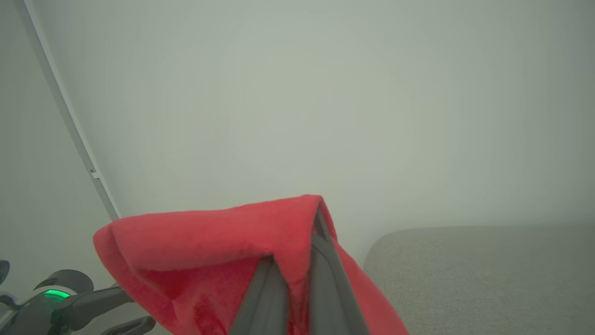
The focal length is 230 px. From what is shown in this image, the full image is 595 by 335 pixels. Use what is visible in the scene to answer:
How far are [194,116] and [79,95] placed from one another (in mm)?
464

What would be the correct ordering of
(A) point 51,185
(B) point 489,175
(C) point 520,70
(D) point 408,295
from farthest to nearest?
(A) point 51,185, (B) point 489,175, (C) point 520,70, (D) point 408,295

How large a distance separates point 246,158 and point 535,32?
73.5cm

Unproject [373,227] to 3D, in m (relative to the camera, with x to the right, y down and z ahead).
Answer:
(0.237, 0.130, 0.702)

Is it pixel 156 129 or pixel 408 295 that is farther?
pixel 156 129

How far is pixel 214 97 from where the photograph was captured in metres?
0.66

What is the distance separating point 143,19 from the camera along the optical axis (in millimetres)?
615

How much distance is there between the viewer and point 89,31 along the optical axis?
0.67m

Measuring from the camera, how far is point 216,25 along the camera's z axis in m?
0.58

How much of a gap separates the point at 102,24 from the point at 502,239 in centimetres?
117.6

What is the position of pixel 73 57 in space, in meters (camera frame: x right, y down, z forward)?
(-0.742, -0.425, 0.718)

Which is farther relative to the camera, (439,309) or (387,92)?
(387,92)

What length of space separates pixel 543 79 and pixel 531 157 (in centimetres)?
17.2

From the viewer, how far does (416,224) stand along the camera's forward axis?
66.3cm

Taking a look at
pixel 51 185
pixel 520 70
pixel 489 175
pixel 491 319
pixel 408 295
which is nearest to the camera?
pixel 491 319

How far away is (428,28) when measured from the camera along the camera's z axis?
1.558ft

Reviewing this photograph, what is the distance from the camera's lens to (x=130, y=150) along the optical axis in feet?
2.67

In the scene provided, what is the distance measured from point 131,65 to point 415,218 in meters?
0.96

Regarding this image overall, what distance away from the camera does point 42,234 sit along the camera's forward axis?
0.68 meters

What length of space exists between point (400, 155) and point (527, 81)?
0.30 metres

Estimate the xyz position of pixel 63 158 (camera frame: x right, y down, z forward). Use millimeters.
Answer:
(-787, -91, 740)

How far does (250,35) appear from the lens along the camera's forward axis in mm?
570

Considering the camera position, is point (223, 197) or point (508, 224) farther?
point (223, 197)
